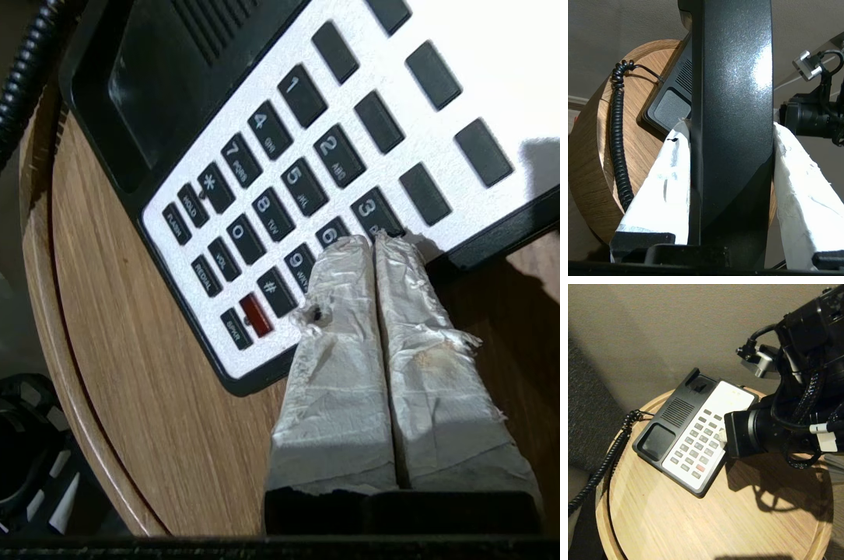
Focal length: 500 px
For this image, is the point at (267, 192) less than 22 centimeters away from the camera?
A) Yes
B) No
A

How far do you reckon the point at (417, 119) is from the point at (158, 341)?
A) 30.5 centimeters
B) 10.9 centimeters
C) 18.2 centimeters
C

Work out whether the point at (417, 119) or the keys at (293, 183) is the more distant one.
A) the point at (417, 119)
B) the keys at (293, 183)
B

